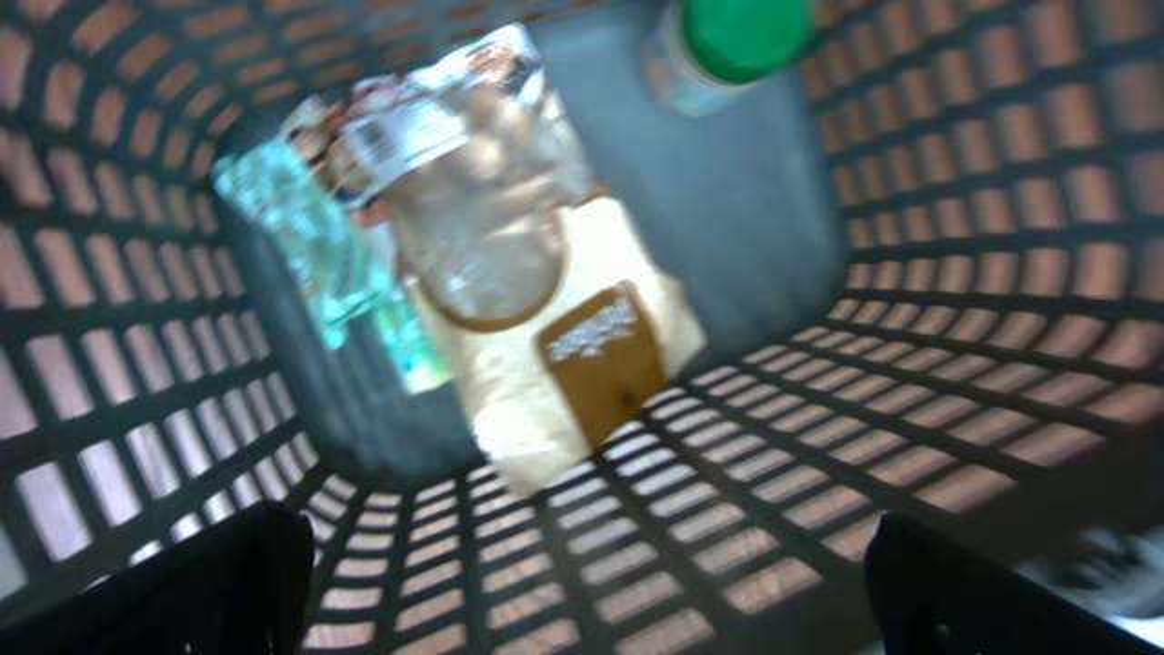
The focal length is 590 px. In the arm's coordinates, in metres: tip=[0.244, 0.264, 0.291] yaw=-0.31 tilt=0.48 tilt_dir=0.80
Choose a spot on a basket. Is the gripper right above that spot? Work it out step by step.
Basket: at (912, 239)
Going straight down, the gripper lands at: (491, 387)
Gap right in the image ~ 0.240 m
Gap up in the image ~ 0.079 m
Image right, in the arm's axes = (cos(yaw), sin(yaw)) = (cos(-0.31), sin(-0.31)) = (0.952, -0.305)
Image up, in the arm's axes = (-sin(yaw), cos(yaw)) = (0.305, 0.952)
Move = gap right * image right + gap up * image up = 0.240 * (0.952, -0.305) + 0.079 * (0.305, 0.952) = (0.253, 0.002) m
New position = tip + move = (0.244, 0.264) + (0.253, 0.002) = (0.497, 0.266) m
Distance to move = sqrt(0.253**2 + 0.002**2) = 0.253 m
Lined up (within 0.02 m)? 0.253 >= 0.02, so no
